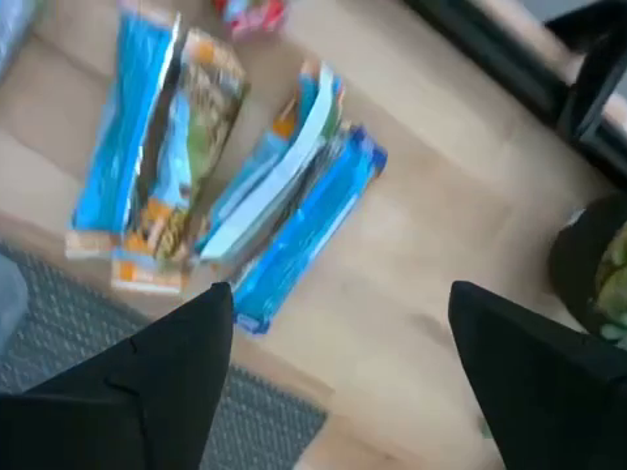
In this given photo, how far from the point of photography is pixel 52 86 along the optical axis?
0.223 metres

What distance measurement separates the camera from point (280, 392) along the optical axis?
0.893ft

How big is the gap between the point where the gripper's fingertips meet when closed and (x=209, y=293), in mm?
36

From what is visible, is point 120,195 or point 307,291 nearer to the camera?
point 120,195

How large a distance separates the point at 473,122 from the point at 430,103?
0.030 m

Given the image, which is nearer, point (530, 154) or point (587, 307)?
point (587, 307)

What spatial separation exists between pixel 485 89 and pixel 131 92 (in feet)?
0.654

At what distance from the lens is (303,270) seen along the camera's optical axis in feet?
0.802

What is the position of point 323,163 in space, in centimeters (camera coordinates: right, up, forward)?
(0.5, 3.9, 23.5)

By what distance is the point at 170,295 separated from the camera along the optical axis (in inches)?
9.93

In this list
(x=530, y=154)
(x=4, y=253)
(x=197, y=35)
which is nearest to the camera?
(x=197, y=35)

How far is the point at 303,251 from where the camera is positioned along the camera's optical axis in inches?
9.46

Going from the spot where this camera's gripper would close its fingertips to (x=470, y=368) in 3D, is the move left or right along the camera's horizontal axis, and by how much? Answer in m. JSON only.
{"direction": "right", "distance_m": 0.026}

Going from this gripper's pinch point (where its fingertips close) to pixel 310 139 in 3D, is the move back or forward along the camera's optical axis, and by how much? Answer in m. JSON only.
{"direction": "forward", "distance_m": 0.110}

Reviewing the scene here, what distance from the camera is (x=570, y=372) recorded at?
67mm

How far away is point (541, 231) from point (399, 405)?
149 mm

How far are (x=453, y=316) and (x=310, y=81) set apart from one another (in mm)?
155

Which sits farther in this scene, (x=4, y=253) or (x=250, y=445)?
(x=250, y=445)

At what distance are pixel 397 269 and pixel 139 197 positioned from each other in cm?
15.7

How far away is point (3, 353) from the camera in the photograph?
244mm

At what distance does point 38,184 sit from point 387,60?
8.15 inches

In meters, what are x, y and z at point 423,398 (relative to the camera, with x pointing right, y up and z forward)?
(0.075, -0.111, 0.288)

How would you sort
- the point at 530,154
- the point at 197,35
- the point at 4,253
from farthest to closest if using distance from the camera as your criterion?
the point at 530,154 → the point at 4,253 → the point at 197,35

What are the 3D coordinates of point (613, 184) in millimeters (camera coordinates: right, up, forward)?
(196, 33, 276)

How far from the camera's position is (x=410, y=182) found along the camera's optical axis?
0.260 m

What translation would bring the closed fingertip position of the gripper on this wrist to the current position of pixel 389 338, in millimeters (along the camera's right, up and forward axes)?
(39, -49, 168)

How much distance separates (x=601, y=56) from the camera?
231mm
